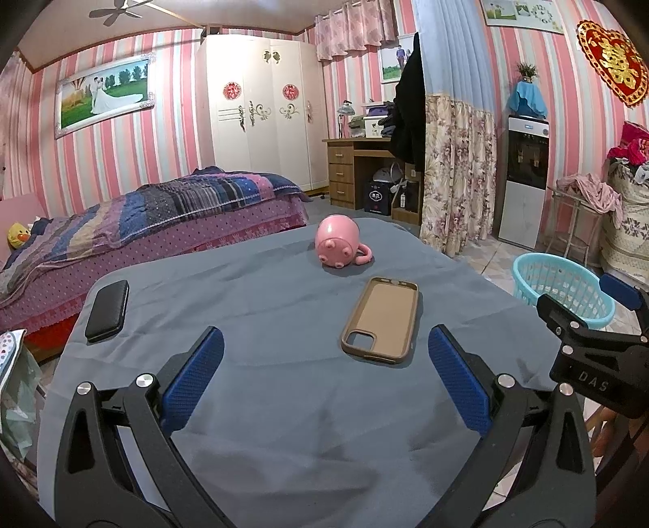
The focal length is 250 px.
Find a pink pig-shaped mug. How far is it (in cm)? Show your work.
Location: (339, 242)
Opposite edges: (326, 217), (350, 264)
Size in pixels = √((350 − 326)² + (264 − 217)²) = 53 px
True size ≈ 9.3 cm
Depth = focal length × true size / size in pixels = 250 × 9.3 / 53 = 43.9 cm
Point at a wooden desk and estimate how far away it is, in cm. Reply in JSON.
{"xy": [357, 171], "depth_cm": 237.6}
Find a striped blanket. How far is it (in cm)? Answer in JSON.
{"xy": [162, 211], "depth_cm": 100.3}
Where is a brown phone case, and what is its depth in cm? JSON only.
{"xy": [381, 319], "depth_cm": 29.9}
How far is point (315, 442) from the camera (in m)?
0.17
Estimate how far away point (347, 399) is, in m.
0.20
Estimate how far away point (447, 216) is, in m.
1.25
